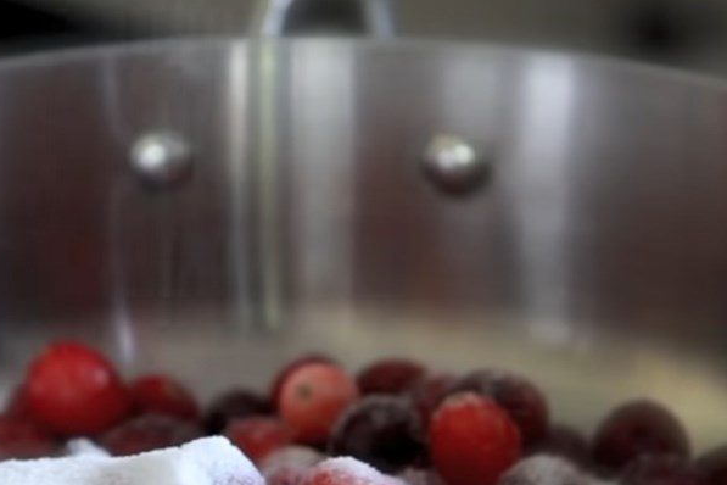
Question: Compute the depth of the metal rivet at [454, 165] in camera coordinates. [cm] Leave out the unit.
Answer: 44.9

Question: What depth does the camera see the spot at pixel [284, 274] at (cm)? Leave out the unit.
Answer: 45.8

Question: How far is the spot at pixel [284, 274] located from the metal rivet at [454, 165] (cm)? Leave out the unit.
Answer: 3.5

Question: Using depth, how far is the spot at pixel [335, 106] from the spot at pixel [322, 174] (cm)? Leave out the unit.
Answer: 1.2

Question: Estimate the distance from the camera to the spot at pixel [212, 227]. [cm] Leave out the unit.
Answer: 45.3

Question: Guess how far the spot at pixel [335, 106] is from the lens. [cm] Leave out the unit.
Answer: 44.9

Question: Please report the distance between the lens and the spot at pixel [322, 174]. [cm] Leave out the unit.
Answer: 45.4

